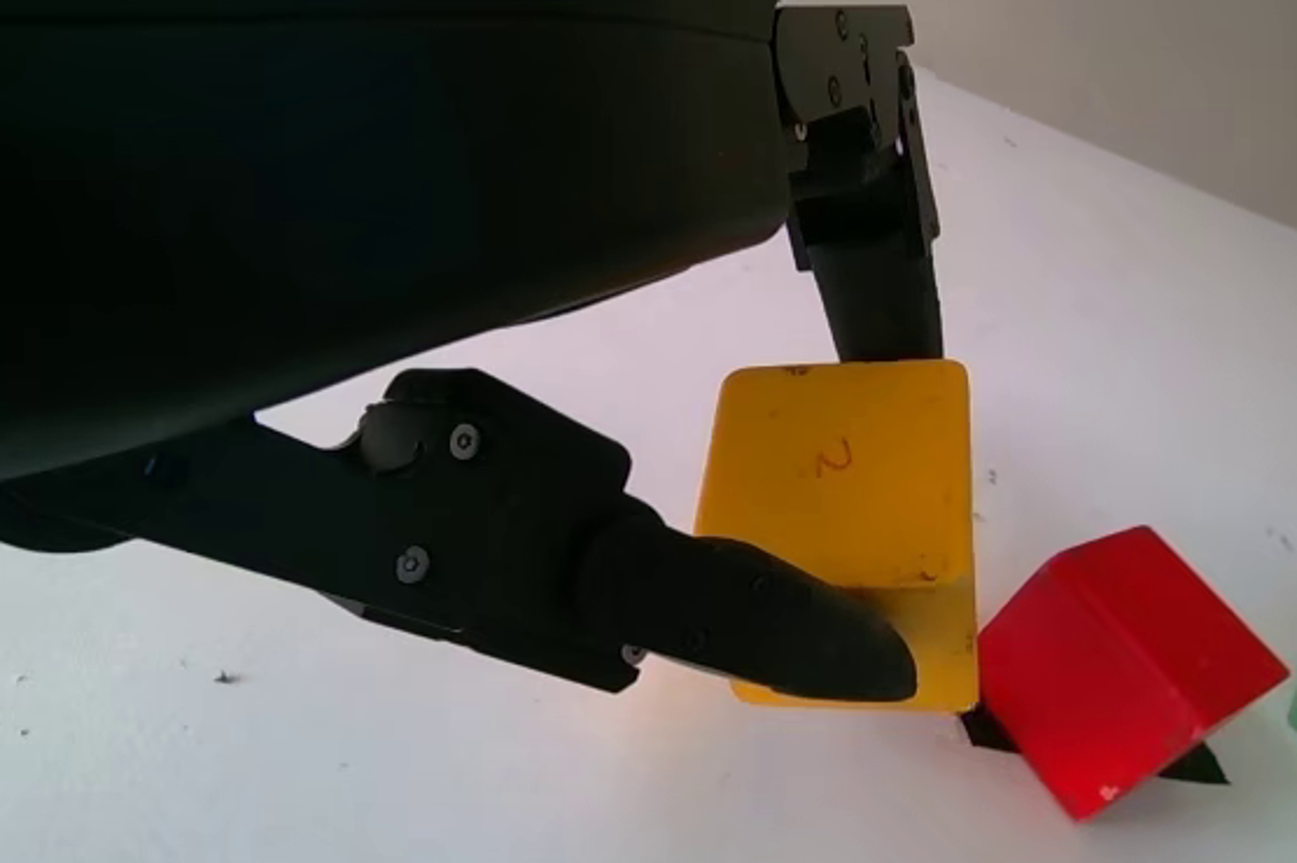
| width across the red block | 6.1 centimeters. |
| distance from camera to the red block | 20.7 centimeters. |
